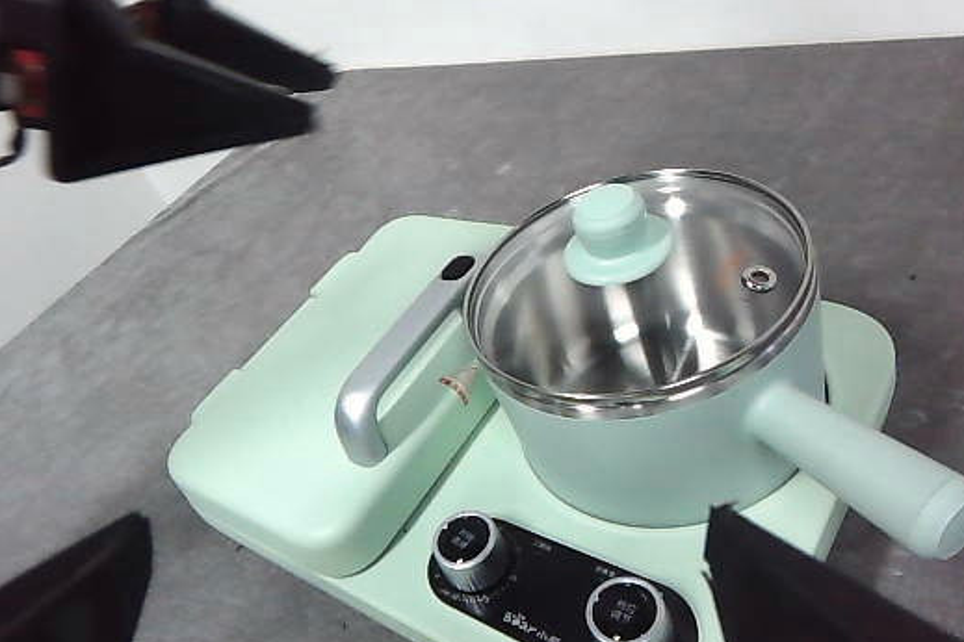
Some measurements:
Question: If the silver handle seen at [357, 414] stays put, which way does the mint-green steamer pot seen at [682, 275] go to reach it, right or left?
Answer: left

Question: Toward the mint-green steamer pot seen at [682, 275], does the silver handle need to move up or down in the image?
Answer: up

